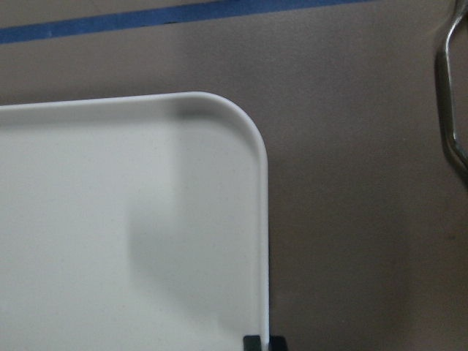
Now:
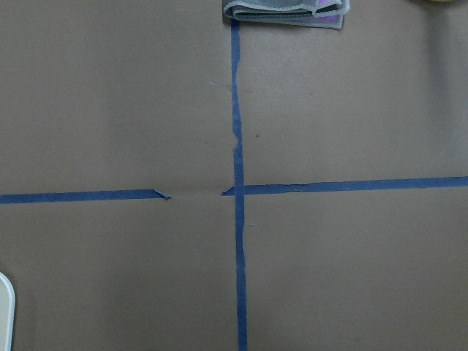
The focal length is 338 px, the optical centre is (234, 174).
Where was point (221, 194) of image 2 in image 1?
out of view
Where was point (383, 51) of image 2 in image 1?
out of view
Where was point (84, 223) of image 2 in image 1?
out of view
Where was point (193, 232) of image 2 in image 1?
out of view
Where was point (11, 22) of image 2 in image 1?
out of view
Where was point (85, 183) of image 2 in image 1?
out of view
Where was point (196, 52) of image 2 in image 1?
out of view
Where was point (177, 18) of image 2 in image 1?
out of view
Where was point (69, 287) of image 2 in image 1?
out of view
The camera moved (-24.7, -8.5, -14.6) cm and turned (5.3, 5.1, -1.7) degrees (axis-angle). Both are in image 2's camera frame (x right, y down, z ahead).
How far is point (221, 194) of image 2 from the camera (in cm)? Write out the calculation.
In image 1: out of view, so can't triangulate
Estimated depth ≈ 35.7 cm
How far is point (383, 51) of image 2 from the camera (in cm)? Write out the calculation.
In image 1: out of view, so can't triangulate
Estimated depth ≈ 36.8 cm
